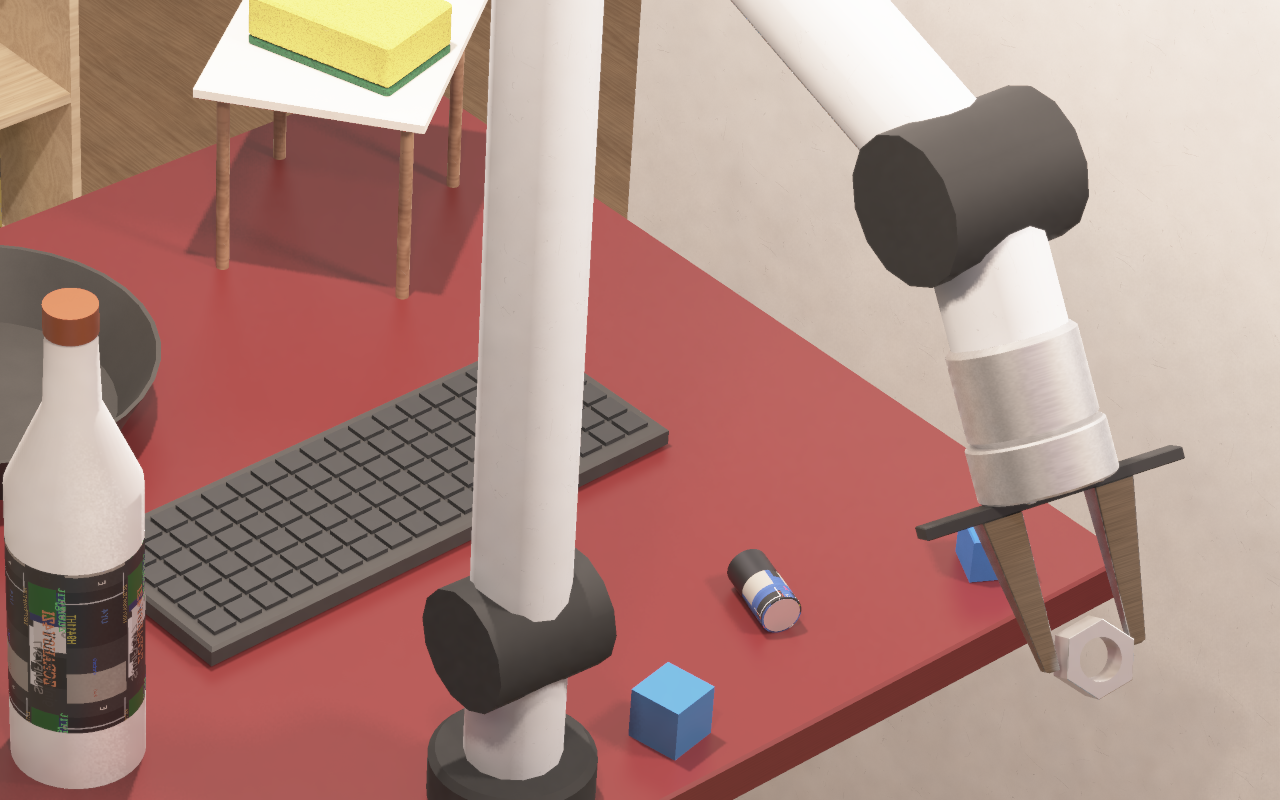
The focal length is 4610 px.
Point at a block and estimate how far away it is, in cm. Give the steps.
Location: (671, 711)
Opposite edges: (651, 747), (691, 674)
Apparent size = √((691 - 651)² + (747 - 674)²) = 83 px
True size ≈ 4.8 cm
Distance = focal length × true size / apparent size = 4610 × 4.8 / 83 = 266.6 cm
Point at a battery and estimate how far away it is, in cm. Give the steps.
Location: (764, 590)
Opposite edges: (738, 554), (789, 626)
Apparent size = √((789 - 738)² + (626 - 554)²) = 88 px
True size ≈ 5.5 cm
Distance = focal length × true size / apparent size = 4610 × 5.5 / 88 = 288.1 cm
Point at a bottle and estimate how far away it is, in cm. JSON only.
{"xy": [75, 570], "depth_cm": 248.0}
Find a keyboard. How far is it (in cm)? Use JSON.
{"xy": [342, 513], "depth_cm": 276.7}
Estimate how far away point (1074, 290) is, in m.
3.112
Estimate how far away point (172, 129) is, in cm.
486.0
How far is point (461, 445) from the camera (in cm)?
282.6
